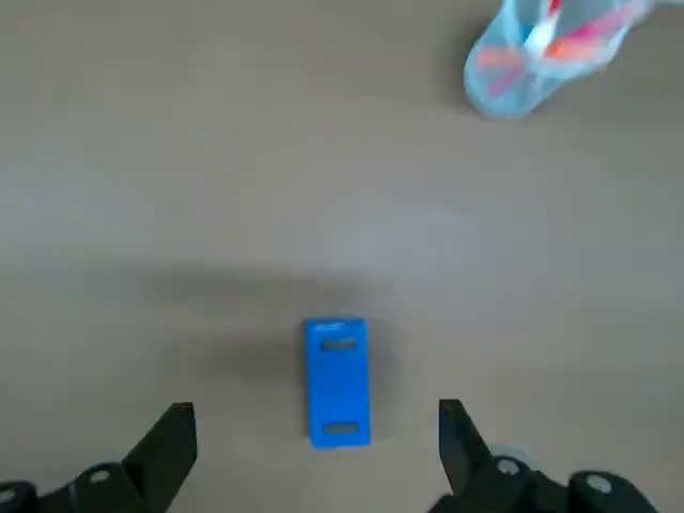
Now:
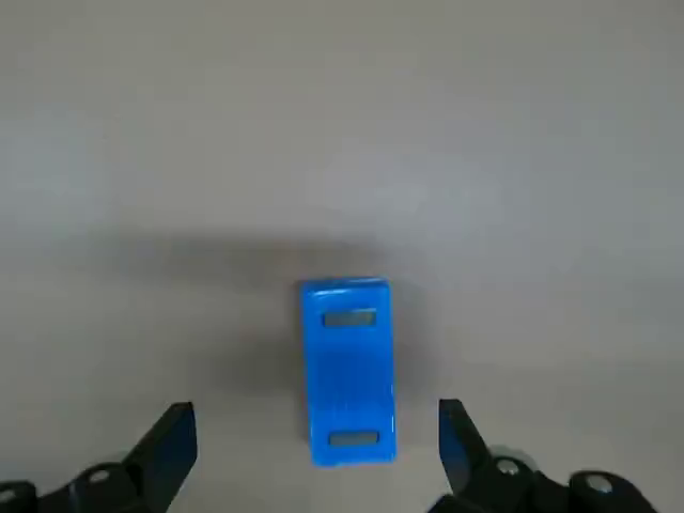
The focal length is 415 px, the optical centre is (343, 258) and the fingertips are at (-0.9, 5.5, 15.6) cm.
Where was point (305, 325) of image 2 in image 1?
[308, 350]
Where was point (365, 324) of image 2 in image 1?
[349, 349]
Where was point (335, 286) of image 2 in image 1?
[329, 323]
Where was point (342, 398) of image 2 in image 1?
[333, 399]
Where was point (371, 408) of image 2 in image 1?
[353, 406]
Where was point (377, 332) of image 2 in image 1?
[357, 355]
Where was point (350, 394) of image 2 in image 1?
[338, 397]
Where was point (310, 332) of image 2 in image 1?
[311, 355]
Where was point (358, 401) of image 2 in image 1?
[344, 401]
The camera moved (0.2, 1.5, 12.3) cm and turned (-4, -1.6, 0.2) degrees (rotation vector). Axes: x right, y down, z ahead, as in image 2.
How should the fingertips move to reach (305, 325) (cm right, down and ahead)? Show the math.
Match in image 1: (308, 350)
Lens distortion: small
With the camera's turn undone = (308, 350) rotated by (4, 1.6, -0.2) degrees = (320, 320)
Parallax in x = 320 − 305 = 15 px
Pixels from centre = 320 − 343 = -23 px
Depth = (focal length × move right − pixels from centre × move ahead) / parallax = (415 × 0.2 − (-23) × 12.3) / 15 = (83 − (-282.9)) / 15 = 365.9 / 15 = 24.4 cm
Right of the camera = (x − centre x) × depth / focal length = (305 − 343) × 24.4 / 415 = -2.2 cm
Down from the camera = (y − centre y) × depth / focal length = (325 − 258) × 24.4 / 415 = 3.9 cm
Offset = (right, down, depth) − fingertips = (-2.2, 3.9, 24.4) − (-0.9, 5.5, 15.6) = (-1.3, -1.6, 8.8) cm
Would closing now pinch that exact spot? no
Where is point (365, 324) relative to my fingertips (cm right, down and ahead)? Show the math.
Match in image 1: (349, 349)
Lens distortion: small
With the camera's turn undone = (349, 349) rotated by (4, 1.6, -0.2) degrees = (361, 319)
Parallax in y = 319 − 324 = -5 px, too small to triangulate
Estimated depth ≈ 24.2 cm
Right of the camera = (x − centre x) × depth / focal length = (365 − 343) × 24.2 / 415 = 1.3 cm
Down from the camera = (y − centre y) × depth / focal length = (324 − 258) × 24.2 / 415 = 3.8 cm
Offset = (right, down, depth) − fingertips = (1.3, 3.8, 24.2) − (-0.9, 5.5, 15.6) = (2.2, -1.7, 8.6) cm
Would closing now pinch that exact spot? no
